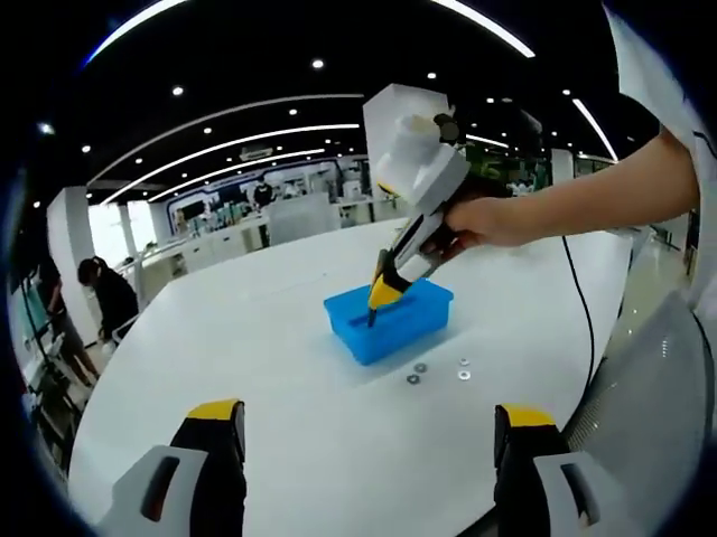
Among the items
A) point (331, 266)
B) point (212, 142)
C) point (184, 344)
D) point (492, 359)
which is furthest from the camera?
point (212, 142)

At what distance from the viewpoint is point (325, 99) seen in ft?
9.244

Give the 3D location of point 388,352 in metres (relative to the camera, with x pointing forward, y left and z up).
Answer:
(0.315, -0.023, -0.087)

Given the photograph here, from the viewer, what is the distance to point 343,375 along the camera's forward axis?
11.46 inches

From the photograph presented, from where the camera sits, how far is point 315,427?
219 millimetres

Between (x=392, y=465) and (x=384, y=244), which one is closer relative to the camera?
(x=392, y=465)

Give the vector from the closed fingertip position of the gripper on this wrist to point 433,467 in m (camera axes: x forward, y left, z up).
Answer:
(0.049, -0.052, -0.103)

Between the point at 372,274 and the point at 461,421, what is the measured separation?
426 mm

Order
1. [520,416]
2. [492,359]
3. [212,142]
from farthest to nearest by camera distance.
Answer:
[212,142] > [492,359] > [520,416]

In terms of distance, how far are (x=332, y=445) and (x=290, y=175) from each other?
5.367 meters

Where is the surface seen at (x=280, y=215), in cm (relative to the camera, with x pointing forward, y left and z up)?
(157.9, 66.4, 54.1)

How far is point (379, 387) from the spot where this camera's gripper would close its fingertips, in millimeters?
162

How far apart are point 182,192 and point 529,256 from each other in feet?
20.186

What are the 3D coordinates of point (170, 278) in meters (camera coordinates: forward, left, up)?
(2.586, 2.999, 0.170)

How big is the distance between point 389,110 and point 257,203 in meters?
3.374

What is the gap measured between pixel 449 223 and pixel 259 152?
550.4 cm

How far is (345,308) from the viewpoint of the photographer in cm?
38.7

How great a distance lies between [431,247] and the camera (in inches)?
8.47

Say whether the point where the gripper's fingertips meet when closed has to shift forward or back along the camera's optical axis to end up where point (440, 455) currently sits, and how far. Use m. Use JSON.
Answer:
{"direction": "forward", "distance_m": 0.059}

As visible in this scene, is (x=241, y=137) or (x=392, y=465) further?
(x=241, y=137)

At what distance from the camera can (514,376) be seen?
0.796 ft

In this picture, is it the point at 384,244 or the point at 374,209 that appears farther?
the point at 374,209

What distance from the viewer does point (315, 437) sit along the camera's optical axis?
8.15 inches

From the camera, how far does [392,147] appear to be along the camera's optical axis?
6.75 inches

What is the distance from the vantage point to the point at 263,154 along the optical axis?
4.173 meters

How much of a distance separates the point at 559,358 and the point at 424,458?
0.770 feet

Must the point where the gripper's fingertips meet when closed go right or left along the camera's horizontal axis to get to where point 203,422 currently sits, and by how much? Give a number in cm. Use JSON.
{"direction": "left", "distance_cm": 7.2}
